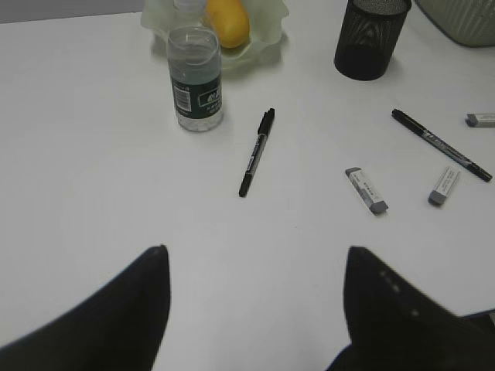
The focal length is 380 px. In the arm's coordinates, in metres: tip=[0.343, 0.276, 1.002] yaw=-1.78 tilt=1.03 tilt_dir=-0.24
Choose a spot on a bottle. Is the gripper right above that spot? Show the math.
Bottle: at (193, 45)
Spot straight below the gripper: below the picture
Error right in the picture ~ -0.054 m
Error up in the picture ~ 0.292 m
Picture right, in the arm's axes = (cos(yaw), sin(yaw)) = (cos(-1.78), sin(-1.78)) = (-0.208, -0.978)
Picture up, in the arm's axes = (-sin(yaw), cos(yaw)) = (0.978, -0.208)
Move = error right * picture right + error up * picture up = -0.054 * (-0.208, -0.978) + 0.292 * (0.978, -0.208) = (0.297, -0.008) m
Target = tip + move = (0.343, 0.276) + (0.297, -0.008) = (0.640, 0.268) m
Distance to move = sqrt(0.297**2 + (-0.008)**2) = 0.297 m
Lined up (within 0.02 m)? 0.297 >= 0.02, so no
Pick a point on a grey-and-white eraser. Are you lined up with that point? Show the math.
Grey-and-white eraser: at (449, 178)
Spot straight below the gripper: below the picture
Error right in the picture ~ 0.233 m
Error up in the picture ~ 0.213 m
Picture right, in the arm's axes = (cos(yaw), sin(yaw)) = (cos(-1.78), sin(-1.78)) = (-0.208, -0.978)
Picture up, in the arm's axes = (-sin(yaw), cos(yaw)) = (0.978, -0.208)
Move = error right * picture right + error up * picture up = 0.233 * (-0.208, -0.978) + 0.213 * (0.978, -0.208) = (0.160, -0.272) m
Target = tip + move = (0.343, 0.276) + (0.160, -0.272) = (0.503, 0.004) m
Distance to move = sqrt(0.160**2 + (-0.272)**2) = 0.316 m
Lined up (within 0.02 m)? 0.316 >= 0.02, so no
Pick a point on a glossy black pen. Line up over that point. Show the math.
Glossy black pen: at (265, 127)
Spot straight below the gripper: below the picture
Error right in the picture ~ 0.028 m
Error up in the picture ~ 0.287 m
Picture right, in the arm's axes = (cos(yaw), sin(yaw)) = (cos(-1.78), sin(-1.78)) = (-0.208, -0.978)
Picture up, in the arm's axes = (-sin(yaw), cos(yaw)) = (0.978, -0.208)
Move = error right * picture right + error up * picture up = 0.028 * (-0.208, -0.978) + 0.287 * (0.978, -0.208) = (0.275, -0.087) m
Target = tip + move = (0.343, 0.276) + (0.275, -0.087) = (0.618, 0.189) m
Distance to move = sqrt(0.275**2 + (-0.087)**2) = 0.288 m
Lined up to begin with (within 0.02 m)? 0.288 >= 0.02, so no
